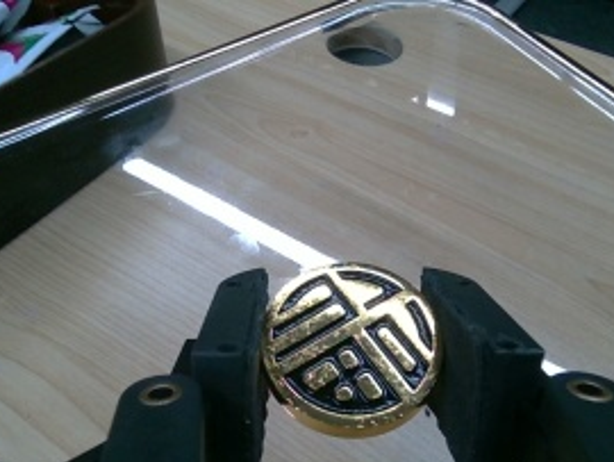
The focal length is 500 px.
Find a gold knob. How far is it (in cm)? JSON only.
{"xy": [351, 344], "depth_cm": 8.7}
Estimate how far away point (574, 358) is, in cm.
19.4
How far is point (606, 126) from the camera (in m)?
0.278
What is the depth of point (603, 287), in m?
0.214
